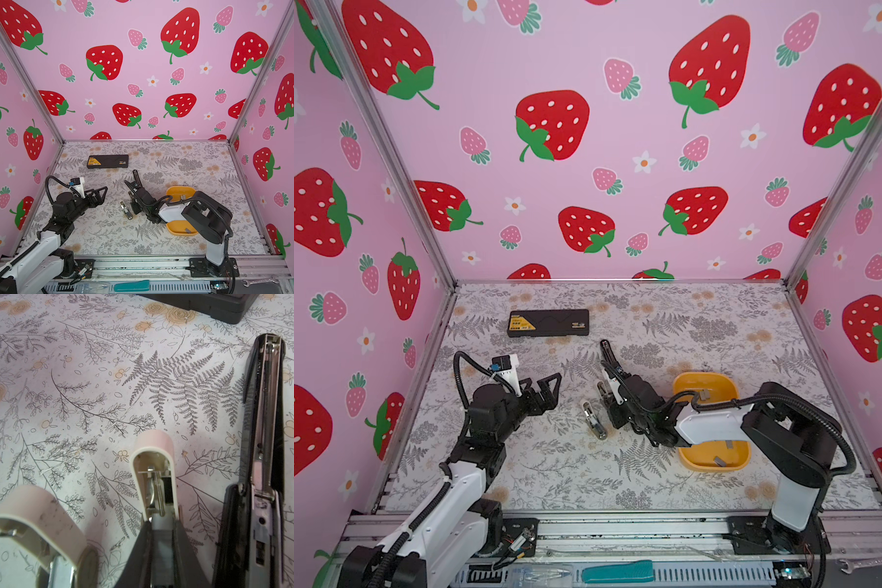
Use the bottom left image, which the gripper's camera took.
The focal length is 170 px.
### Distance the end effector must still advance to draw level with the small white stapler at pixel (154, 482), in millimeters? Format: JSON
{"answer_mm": 13}

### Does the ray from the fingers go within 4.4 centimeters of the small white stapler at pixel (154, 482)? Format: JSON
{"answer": true}

